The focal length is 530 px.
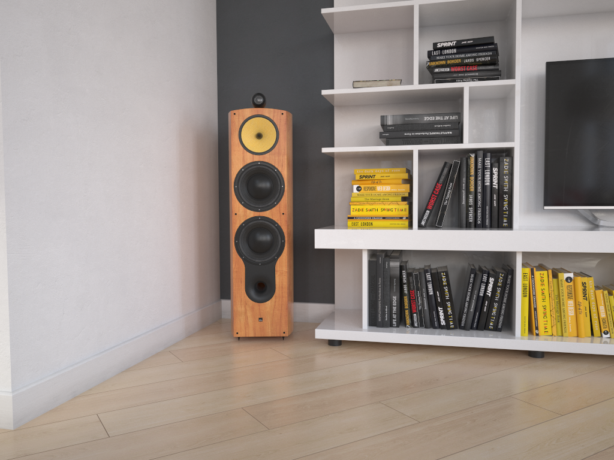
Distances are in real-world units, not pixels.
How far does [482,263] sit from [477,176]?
48cm

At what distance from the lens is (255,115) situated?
2.28 meters

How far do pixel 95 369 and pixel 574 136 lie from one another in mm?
2088

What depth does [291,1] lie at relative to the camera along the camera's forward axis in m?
2.66

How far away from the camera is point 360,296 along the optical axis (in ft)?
8.64

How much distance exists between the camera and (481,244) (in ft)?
6.74

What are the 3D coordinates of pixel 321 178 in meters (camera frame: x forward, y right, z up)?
(2.67, 0.07, 0.26)

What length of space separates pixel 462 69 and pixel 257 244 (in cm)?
114

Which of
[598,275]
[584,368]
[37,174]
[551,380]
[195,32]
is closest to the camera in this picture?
[37,174]

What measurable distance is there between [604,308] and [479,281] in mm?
468

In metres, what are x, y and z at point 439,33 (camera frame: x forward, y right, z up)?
(2.48, 0.62, 0.92)

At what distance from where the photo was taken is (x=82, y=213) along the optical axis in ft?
5.68

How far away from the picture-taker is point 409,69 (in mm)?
2523

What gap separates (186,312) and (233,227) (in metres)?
0.48

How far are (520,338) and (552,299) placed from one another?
8.1 inches

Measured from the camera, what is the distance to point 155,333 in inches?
84.9

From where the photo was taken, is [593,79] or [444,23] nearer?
[593,79]

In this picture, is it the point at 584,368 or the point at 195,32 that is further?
the point at 195,32

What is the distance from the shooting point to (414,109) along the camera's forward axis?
8.29 ft

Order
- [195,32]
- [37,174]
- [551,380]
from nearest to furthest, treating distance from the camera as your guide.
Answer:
[37,174]
[551,380]
[195,32]

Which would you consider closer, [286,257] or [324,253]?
[286,257]

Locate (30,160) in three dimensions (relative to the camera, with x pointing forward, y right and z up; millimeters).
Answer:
(1507, -784, 196)

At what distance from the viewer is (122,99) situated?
1947 millimetres
